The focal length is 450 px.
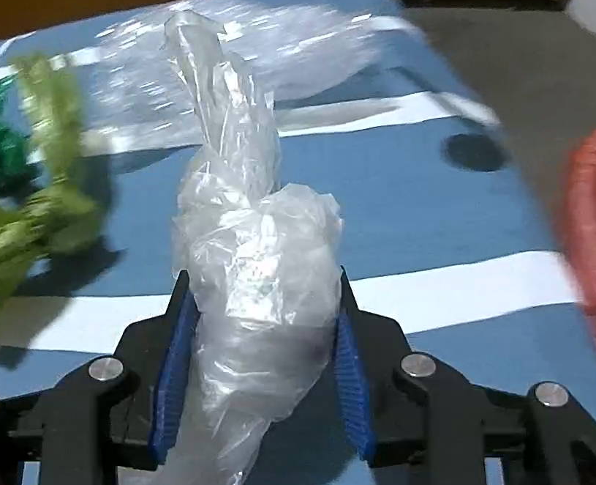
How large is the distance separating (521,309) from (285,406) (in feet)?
0.381

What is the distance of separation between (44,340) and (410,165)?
19.8 centimetres

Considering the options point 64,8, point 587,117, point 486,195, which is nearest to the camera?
point 486,195

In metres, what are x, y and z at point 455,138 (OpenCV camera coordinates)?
(0.091, -0.056, 0.242)

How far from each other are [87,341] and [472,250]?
0.561ft

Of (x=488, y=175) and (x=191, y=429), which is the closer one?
(x=191, y=429)

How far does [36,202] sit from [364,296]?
14.5 centimetres

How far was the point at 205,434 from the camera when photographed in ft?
0.337

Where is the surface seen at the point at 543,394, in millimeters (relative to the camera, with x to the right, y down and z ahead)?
(46, 30, 72)

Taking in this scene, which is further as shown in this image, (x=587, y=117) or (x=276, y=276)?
(x=587, y=117)

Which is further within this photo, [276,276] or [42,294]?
[42,294]

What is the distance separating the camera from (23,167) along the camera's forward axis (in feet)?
0.731

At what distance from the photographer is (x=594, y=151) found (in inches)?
9.18

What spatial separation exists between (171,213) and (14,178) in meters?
0.109

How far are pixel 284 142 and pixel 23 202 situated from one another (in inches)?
6.24

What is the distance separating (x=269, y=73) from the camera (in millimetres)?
241

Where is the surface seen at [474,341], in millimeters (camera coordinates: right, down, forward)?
(69, 40, 165)

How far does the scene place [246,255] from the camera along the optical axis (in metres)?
0.105

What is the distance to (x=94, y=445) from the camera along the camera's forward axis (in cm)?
6.2

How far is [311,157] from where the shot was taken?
0.242 meters

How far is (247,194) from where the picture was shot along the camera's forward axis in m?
0.118

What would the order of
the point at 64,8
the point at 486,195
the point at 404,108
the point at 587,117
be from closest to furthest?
the point at 486,195, the point at 404,108, the point at 587,117, the point at 64,8

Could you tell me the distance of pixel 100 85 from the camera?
0.759ft
